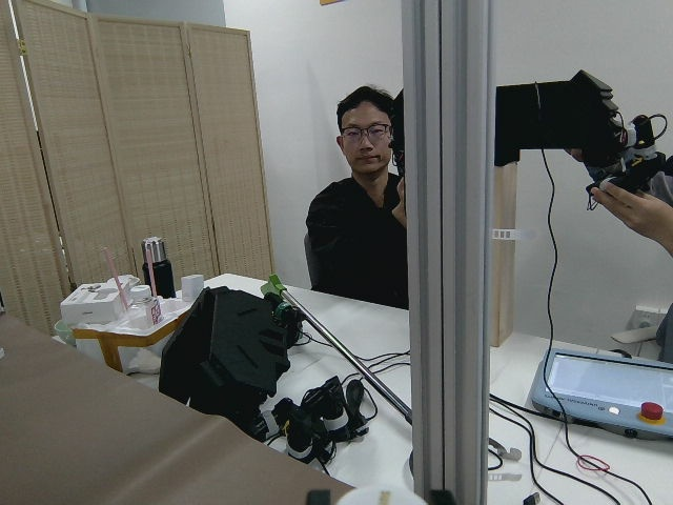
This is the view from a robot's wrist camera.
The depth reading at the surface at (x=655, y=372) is 87 cm.
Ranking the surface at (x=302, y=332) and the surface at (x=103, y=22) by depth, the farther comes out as the surface at (x=103, y=22).
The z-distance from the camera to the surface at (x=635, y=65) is 183 cm.
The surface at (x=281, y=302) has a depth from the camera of 114 cm.
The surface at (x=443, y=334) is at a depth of 40 cm.
